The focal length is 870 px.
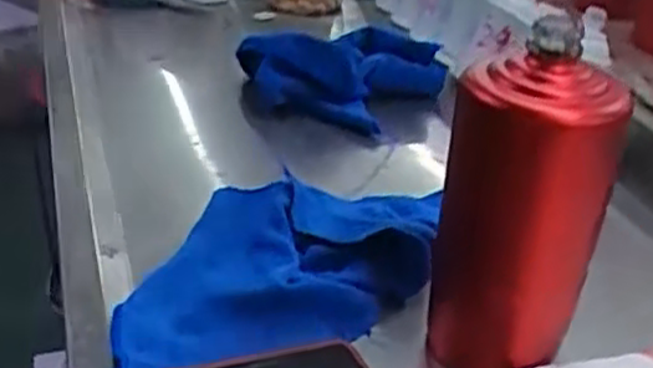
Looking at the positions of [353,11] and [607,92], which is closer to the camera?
[607,92]

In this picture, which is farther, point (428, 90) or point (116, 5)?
point (116, 5)

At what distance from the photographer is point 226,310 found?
0.512 m

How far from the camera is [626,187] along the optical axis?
2.151 ft

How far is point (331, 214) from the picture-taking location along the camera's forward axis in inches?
24.01

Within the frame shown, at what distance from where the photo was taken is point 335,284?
0.522 meters

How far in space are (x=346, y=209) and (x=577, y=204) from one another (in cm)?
20.7

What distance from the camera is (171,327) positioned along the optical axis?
1.670 feet

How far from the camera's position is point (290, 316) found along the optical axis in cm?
50.6

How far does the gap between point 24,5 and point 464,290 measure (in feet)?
6.401

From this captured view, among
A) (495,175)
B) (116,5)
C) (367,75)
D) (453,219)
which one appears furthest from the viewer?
(116,5)

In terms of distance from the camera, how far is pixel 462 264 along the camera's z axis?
474 millimetres

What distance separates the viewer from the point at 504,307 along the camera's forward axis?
47.0cm

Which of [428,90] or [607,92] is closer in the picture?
[607,92]

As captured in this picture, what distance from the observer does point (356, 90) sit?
0.841m

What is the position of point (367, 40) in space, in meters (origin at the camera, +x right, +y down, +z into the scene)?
(0.041, -0.143, 0.867)

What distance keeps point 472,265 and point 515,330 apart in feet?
0.146

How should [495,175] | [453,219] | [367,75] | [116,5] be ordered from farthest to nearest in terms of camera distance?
[116,5] → [367,75] → [453,219] → [495,175]

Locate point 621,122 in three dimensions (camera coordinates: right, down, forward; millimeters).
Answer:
(148, -31, 442)

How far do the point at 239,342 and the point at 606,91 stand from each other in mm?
242

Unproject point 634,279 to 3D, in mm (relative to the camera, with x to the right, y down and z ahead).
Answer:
(231, 71, 662)

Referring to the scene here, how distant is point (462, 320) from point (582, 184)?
0.102 metres

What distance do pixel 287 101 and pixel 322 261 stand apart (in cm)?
25.5
